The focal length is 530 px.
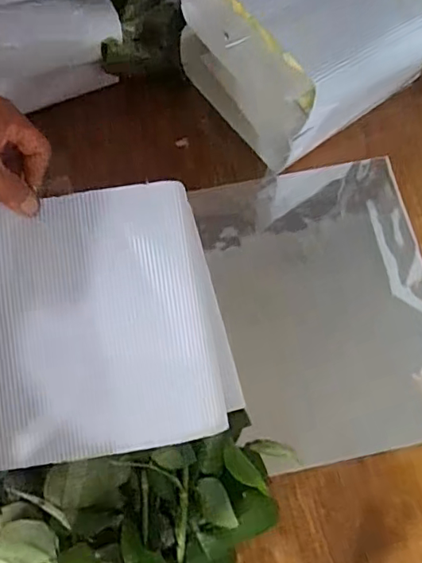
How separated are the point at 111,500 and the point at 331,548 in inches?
9.04

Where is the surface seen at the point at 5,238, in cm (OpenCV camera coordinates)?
(-16.6, -3.5, 42.5)

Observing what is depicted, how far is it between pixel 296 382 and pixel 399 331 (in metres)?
0.16

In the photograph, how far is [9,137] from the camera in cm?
40.1

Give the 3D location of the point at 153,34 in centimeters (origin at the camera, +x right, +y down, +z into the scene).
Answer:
(-6.3, -27.3, 57.6)

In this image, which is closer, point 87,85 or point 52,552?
point 52,552

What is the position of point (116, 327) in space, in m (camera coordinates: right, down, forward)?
(-0.078, 0.037, 0.436)

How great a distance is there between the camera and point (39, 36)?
512 mm

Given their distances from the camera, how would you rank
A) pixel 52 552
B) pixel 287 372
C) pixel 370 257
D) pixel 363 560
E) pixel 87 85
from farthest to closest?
pixel 287 372 → pixel 370 257 → pixel 87 85 → pixel 363 560 → pixel 52 552

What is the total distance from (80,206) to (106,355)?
0.409 feet

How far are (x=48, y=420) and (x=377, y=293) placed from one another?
0.45 m

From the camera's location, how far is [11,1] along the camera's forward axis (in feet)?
1.56

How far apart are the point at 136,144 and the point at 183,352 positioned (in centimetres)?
41.1

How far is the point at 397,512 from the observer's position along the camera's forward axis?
52.6 cm

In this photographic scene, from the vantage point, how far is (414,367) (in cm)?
67.3

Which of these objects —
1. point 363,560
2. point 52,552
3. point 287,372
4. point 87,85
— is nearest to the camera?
point 52,552

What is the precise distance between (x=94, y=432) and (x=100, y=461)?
1.00 inches

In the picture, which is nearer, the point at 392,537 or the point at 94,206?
the point at 94,206

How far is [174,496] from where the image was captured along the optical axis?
1.444ft

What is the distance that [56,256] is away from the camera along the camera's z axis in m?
0.43

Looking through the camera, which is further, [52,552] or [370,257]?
[370,257]

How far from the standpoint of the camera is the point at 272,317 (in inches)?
30.24

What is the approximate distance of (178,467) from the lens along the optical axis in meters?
0.43
